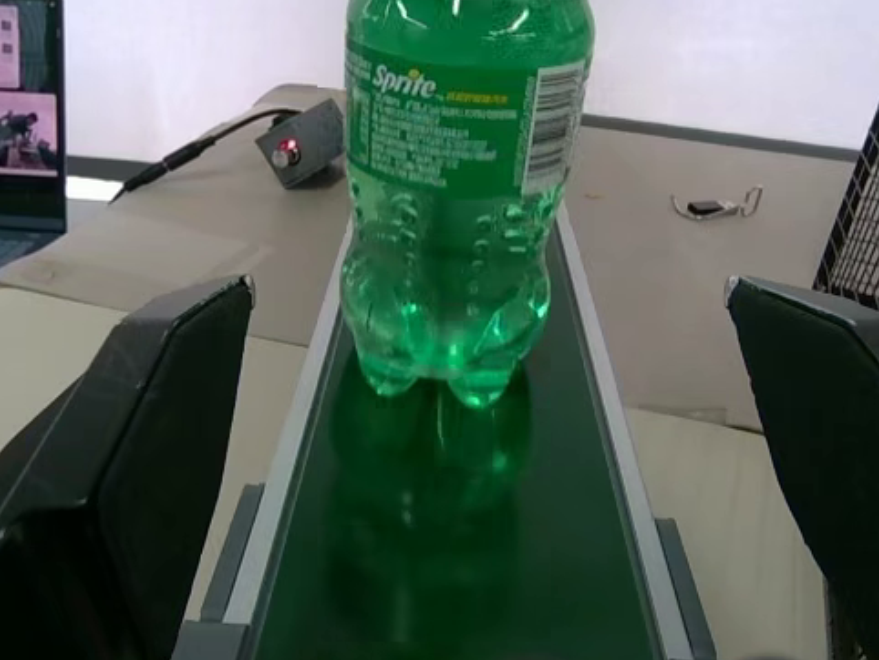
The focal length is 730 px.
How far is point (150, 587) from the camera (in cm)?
6.7
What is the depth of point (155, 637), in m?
0.069
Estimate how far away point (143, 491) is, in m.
0.066
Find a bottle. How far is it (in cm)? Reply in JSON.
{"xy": [473, 33], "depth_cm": 16.8}
